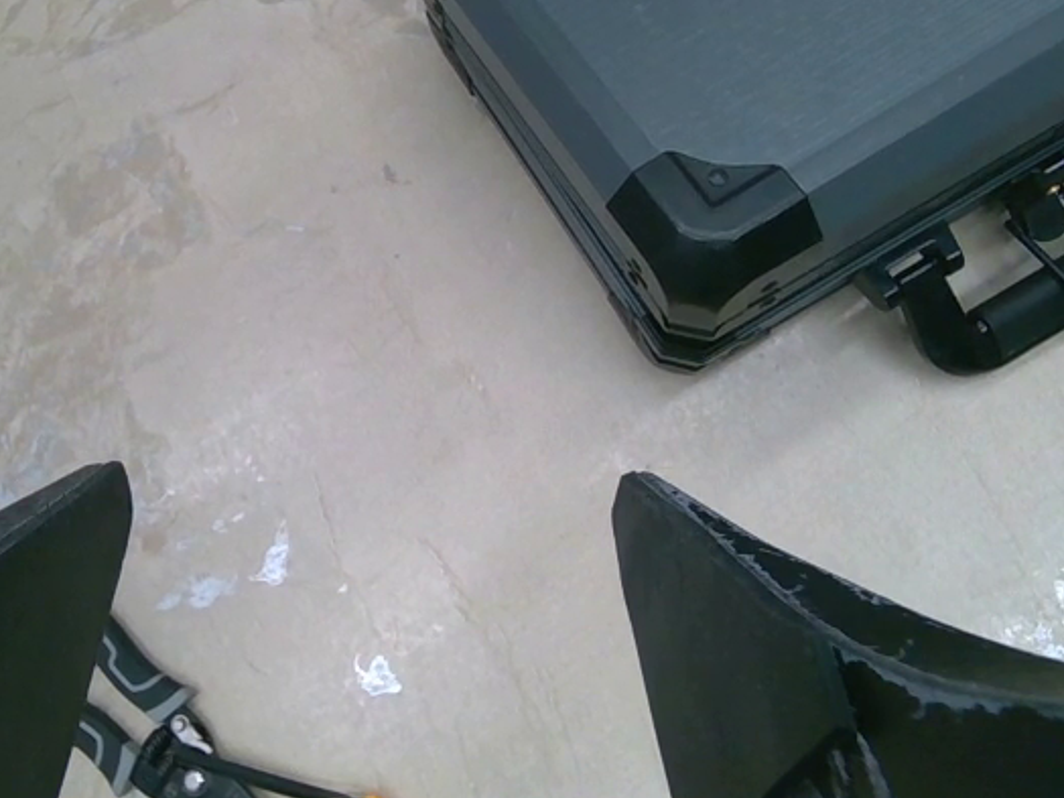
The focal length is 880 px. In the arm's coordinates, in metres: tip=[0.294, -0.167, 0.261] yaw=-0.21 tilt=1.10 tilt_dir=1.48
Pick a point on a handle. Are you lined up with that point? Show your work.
Handle: pixel (979, 338)
Where the gripper would land if it went straight down: (515, 532)
Offset right in the image ≈ 0.189 m
Offset up in the image ≈ 0.074 m
Image right, in the arm's axes = (cos(yaw), sin(yaw)) = (cos(-0.21), sin(-0.21)) = (0.978, -0.208)
Image up, in the arm's axes = (-sin(yaw), cos(yaw)) = (0.208, 0.978)
Move = offset right × image right + offset up × image up = 0.189 × (0.978, -0.208) + 0.074 × (0.208, 0.978) = (0.200, 0.033) m
Goal = tip + move = (0.294, -0.167) + (0.200, 0.033) = (0.494, -0.134) m
Distance to move = √(0.200² + 0.033²) = 0.203 m
Lined up (within 0.02 m)? 0.203 ≥ 0.02, so no
